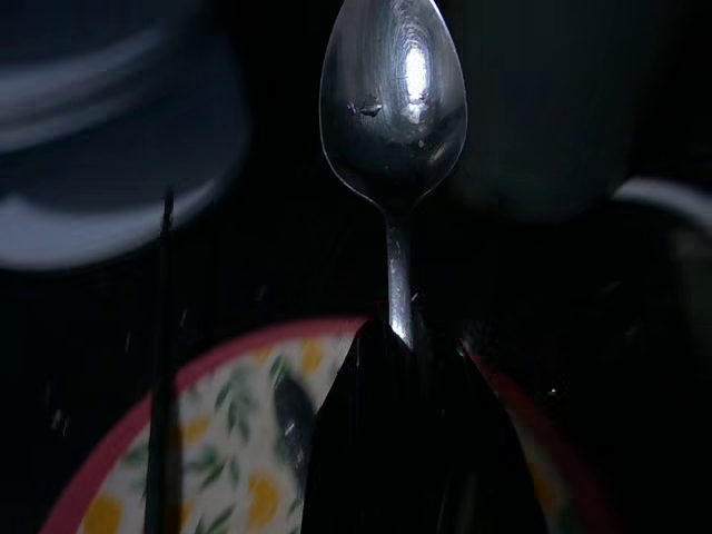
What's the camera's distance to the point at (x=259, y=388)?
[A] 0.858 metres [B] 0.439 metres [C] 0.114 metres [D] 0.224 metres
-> D
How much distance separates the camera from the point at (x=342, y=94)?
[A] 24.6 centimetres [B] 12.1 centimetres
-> B
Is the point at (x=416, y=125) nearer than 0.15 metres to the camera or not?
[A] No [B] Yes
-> B
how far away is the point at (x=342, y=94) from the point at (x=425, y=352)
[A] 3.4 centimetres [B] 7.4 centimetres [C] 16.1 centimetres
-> B
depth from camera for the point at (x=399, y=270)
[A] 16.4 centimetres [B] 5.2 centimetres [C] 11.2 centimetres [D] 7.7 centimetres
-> C
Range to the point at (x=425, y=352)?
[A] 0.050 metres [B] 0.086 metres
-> B
